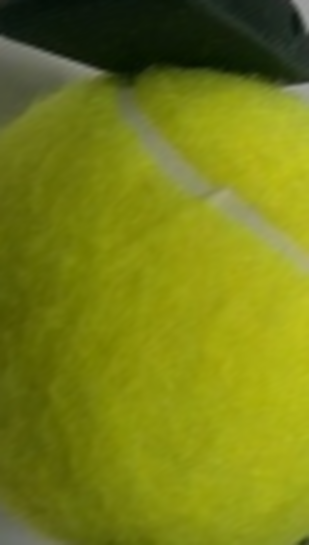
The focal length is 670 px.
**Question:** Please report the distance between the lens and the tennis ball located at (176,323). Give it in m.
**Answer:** 0.057

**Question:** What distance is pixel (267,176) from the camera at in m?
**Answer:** 0.062

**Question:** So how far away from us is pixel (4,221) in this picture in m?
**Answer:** 0.063

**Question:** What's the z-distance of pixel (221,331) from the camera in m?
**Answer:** 0.057

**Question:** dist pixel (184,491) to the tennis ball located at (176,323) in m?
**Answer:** 0.016

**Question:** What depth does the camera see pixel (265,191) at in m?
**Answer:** 0.061

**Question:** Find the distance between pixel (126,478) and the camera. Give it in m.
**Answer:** 0.060

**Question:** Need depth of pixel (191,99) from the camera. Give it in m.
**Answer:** 0.069

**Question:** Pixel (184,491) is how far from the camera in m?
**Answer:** 0.061

